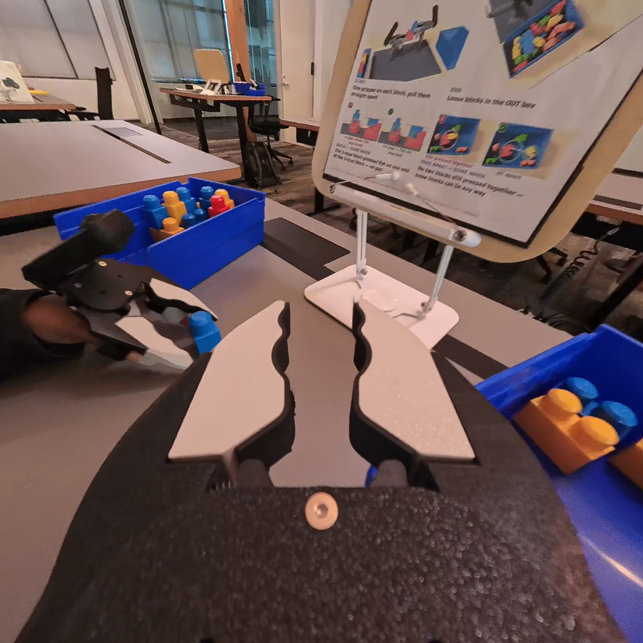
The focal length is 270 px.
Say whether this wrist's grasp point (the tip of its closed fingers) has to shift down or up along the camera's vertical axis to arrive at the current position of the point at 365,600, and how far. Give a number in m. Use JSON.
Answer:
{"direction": "down", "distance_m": 0.050}

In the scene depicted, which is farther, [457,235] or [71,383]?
[71,383]

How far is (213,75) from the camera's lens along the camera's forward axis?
2.679 metres

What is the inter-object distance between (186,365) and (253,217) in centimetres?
34.7

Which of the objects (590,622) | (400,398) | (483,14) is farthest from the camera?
(483,14)

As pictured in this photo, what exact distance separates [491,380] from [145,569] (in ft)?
0.806

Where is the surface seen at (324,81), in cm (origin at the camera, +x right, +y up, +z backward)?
(5.2, 389.7, -437.5)

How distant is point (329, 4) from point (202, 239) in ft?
18.264

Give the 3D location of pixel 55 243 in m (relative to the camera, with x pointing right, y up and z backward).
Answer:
(-0.552, 0.161, -0.560)

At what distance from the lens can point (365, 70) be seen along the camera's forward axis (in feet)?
1.096

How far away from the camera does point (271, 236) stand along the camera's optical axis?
634 millimetres

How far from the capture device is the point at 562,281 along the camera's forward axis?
127.3 cm

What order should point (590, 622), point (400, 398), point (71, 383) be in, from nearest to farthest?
1. point (590, 622)
2. point (400, 398)
3. point (71, 383)

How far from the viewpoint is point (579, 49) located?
8.41 inches

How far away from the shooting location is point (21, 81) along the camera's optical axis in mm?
1945

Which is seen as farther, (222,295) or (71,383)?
(222,295)

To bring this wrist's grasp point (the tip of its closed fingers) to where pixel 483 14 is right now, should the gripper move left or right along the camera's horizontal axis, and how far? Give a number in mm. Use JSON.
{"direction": "right", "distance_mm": 151}

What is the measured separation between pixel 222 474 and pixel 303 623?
33mm

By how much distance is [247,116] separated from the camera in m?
3.638

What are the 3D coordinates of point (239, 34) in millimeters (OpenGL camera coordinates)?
(-1051, 3663, -3449)

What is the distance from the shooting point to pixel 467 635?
0.037 meters

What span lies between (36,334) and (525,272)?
8.216 ft

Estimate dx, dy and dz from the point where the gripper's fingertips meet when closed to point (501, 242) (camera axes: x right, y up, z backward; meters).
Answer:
(0.181, 0.070, -0.127)

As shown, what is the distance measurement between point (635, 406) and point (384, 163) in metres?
0.377

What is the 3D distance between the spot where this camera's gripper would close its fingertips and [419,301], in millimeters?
361

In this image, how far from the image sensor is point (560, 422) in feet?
0.868

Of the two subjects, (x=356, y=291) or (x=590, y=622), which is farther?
(x=356, y=291)
